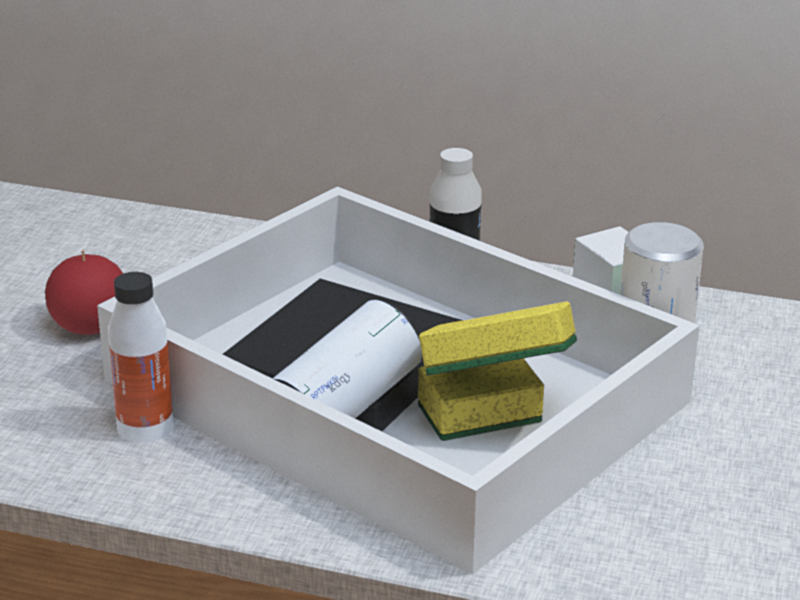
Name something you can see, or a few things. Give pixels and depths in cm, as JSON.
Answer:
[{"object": "bottle", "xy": [139, 361], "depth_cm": 130.5}, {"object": "can", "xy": [357, 359], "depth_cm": 130.9}]

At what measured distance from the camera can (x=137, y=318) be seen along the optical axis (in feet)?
4.24

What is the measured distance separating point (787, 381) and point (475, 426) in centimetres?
28.8

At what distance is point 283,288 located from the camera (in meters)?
1.55

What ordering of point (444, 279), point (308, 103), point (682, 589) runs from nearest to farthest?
point (682, 589) < point (444, 279) < point (308, 103)

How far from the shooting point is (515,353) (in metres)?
1.29

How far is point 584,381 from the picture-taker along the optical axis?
1.42 m

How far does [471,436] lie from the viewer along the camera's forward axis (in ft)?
4.42

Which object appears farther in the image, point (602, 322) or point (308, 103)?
point (308, 103)

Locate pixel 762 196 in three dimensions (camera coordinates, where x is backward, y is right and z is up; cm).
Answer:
(-186.8, 40.9, 11.7)

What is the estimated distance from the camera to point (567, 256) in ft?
6.49

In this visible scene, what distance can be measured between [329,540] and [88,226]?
0.57m

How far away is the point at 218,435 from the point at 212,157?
779 millimetres

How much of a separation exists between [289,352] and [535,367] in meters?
0.21

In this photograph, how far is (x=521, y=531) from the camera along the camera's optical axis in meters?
1.24

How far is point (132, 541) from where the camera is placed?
1.25m

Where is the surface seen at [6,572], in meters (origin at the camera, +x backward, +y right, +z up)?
(-2.382, -0.565, -0.392)

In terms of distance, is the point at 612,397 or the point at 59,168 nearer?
the point at 612,397
